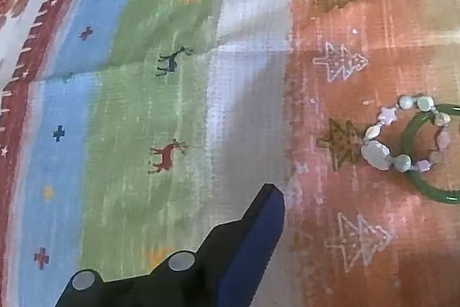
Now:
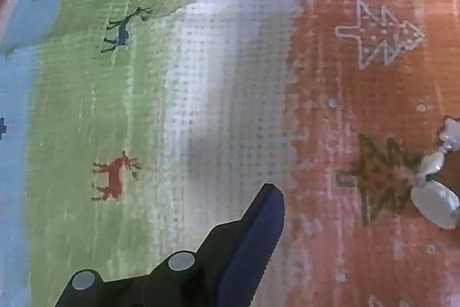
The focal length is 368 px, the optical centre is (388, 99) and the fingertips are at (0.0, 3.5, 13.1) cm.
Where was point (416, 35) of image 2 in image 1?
[362, 61]
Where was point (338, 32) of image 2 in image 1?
[314, 61]
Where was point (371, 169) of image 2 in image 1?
[337, 138]
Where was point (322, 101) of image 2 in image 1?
[306, 100]
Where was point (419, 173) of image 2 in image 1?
[365, 138]
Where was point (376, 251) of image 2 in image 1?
[341, 185]
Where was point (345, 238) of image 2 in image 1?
[322, 177]
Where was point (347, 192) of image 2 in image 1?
[323, 151]
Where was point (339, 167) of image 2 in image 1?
[318, 136]
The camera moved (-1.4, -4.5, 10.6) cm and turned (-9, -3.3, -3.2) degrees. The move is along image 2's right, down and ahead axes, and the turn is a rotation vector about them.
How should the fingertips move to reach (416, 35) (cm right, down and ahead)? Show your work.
Same point in image 1: (362, 61)
Lens distortion: small
With the camera's turn undone = (362, 61) rotated by (9, 3.3, 3.2) degrees = (387, 0)
Disparity in y = 0 − 35 = -35 px
Pixels from centre = 0 − 99 = -99 px
Depth = (focal length × move down − pixels from centre × move ahead) / disparity = (368 × (-4.5) − (-99) × 10.6) / (-35) = (-1656 − (-1049.4)) / (-35) = -606.6 / (-35) = 17.3 cm
Right of the camera = (x − centre x) × depth / focal length = (416 − 388) × 17.3 / 368 = 1.3 cm
Down from the camera = (y − centre y) × depth / focal length = (35 − 99) × 17.3 / 368 = -3.0 cm
Offset = (right, down, depth) − fingertips = (1.3, -3.0, 17.3) − (0.0, 3.5, 13.1) = (1.3, -6.5, 4.2) cm
Between the fingers? no
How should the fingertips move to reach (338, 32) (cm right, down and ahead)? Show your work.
Same point in image 1: (314, 61)
Lens distortion: small
With the camera's turn undone = (314, 61) rotated by (9, 3.3, 3.2) degrees = (338, -2)
Disparity in y = -2 − 32 = -34 px
Pixels from centre = -2 − 99 = -101 px
Depth = (focal length × move down − pixels from centre × move ahead) / disparity = (368 × (-4.5) − (-101) × 10.6) / (-34) = (-1656 − (-1070.6)) / (-34) = -585.4 / (-34) = 17.2 cm
Right of the camera = (x − centre x) × depth / focal length = (338 − 388) × 17.2 / 368 = -2.3 cm
Down from the camera = (y − centre y) × depth / focal length = (32 − 99) × 17.2 / 368 = -3.1 cm
Offset = (right, down, depth) − fingertips = (-2.3, -3.1, 17.2) − (0.0, 3.5, 13.1) = (-2.3, -6.6, 4.1) cm
Between the fingers? no
